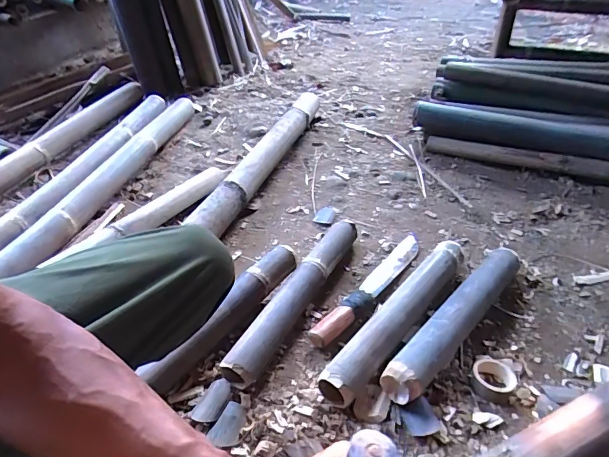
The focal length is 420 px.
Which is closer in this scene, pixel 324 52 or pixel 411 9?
pixel 324 52

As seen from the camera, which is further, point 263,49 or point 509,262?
point 263,49

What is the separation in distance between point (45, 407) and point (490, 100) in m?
1.229

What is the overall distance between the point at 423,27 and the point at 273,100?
150.0 cm

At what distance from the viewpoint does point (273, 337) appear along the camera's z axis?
0.630 meters

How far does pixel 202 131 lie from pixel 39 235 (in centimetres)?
61.5

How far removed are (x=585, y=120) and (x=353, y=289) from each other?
2.596 ft

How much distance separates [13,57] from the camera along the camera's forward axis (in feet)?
4.763

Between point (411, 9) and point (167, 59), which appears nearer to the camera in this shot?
point (167, 59)

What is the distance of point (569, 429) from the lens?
0.432m

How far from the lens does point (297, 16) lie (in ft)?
7.779

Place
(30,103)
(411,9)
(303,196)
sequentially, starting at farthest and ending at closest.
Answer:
(411,9), (30,103), (303,196)

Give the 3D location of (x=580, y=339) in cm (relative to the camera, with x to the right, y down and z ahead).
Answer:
(45.1, 18.1, 68.9)

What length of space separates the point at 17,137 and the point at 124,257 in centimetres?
103.5

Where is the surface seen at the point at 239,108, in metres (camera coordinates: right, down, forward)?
(-0.213, -0.394, 1.381)

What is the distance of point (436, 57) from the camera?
1.853 m

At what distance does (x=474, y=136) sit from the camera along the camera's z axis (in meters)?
1.139

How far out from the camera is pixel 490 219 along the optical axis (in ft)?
3.088

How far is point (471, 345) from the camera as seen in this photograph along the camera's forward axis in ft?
2.220

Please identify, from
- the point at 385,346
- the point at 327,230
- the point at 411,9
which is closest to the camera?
the point at 385,346

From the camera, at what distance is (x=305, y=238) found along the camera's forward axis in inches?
35.03

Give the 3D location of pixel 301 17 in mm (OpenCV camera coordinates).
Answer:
(-16, -1172, 2348)

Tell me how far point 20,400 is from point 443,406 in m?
0.502
